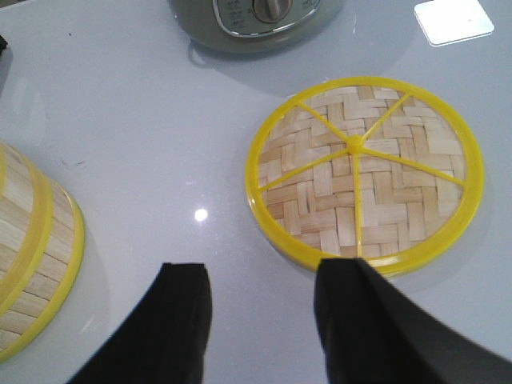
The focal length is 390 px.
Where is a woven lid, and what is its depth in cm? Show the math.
Position in the image: (363, 168)
Edges: (246, 167), (483, 182)
Size in pixels = √((483 - 246)² + (182 - 167)²) = 237 px
Real size ≈ 21.5 cm
Depth = focal length · real size / size in pixels = 390 · 21.5 / 237 = 35.4 cm
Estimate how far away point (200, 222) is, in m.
0.41
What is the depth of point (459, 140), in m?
0.37
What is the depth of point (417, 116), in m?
0.39
